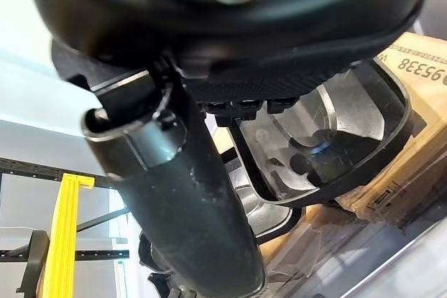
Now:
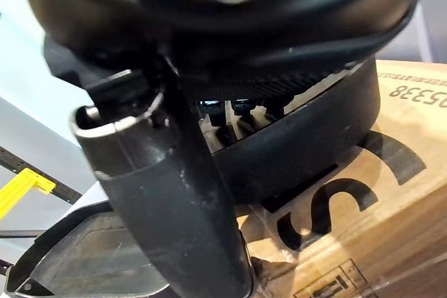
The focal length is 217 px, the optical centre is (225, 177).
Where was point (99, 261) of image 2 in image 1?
hidden
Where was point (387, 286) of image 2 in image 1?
[409, 185]
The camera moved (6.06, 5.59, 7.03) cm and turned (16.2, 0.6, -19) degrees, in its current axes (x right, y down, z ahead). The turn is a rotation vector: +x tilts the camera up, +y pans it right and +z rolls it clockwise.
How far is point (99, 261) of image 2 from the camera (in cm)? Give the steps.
Match in image 1: hidden, so can't triangulate
Depth ≈ 21.0 cm
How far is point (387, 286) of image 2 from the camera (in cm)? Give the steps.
Match in image 1: (409, 185)
Lens distortion: small
With the camera's turn undone = (409, 185) rotated by (-16.2, -0.6, 19) degrees = (398, 314)
Disparity in y = 314 − 286 = 28 px
Pixels from centre = 314 − 177 = 137 px
Depth = (focal length × move down − pixels from centre × move ahead) / disparity = (217 × 5.59 − 137 × 7.03) / 28 = (1213.03 − 963.11) / 28 = 249.92 / 28 = 8.9 cm
